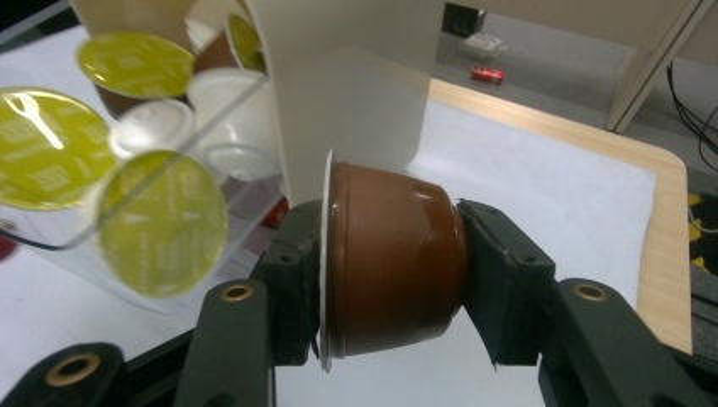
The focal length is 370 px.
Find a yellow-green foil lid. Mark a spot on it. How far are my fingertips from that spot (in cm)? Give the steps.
Where the fingertips would meet: at (387, 224), depth ≈ 11.2 cm
Yellow-green foil lid: at (163, 211), depth ≈ 13.0 cm
Forward = object depth − fingertip depth = 13.0 − 11.2 = 1.8 cm
Right of the fingertips ≈ -7.8 cm
Down from the fingertips ≈ -0.4 cm
Straight-line distance = √(forward² + right² + down²) = √(1.8² + (-7.8)² + (-0.4)²) = 8.0 cm
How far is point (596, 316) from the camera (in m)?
0.060
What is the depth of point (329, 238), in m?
0.078
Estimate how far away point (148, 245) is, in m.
0.125
